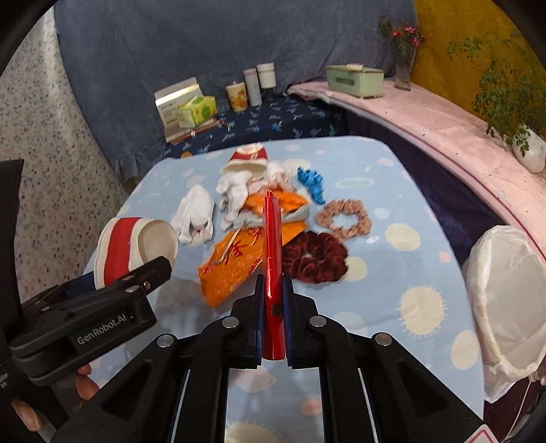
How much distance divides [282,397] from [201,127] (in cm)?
85.9

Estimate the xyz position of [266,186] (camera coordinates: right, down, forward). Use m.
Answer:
(-0.012, -0.063, 0.309)

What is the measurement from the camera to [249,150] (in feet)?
1.393

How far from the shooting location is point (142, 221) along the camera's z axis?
144mm

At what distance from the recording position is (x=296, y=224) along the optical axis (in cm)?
25.8

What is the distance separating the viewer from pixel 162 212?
387 mm

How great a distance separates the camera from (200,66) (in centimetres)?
69.7

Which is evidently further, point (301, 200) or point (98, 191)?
point (98, 191)

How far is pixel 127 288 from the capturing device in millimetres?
90

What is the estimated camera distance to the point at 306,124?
712 millimetres

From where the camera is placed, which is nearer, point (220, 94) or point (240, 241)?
point (240, 241)

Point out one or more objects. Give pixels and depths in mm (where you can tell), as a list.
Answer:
- lined bin [508, 290]
- red packet [273, 259]: 115 mm

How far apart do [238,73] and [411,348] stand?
109.8cm

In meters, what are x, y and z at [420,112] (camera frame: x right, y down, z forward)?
(0.503, -0.400, 0.513)

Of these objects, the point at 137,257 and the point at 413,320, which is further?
the point at 413,320

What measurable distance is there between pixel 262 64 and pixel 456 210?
0.994 meters

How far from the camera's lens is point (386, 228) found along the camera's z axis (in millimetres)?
271

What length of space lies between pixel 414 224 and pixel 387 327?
166 mm
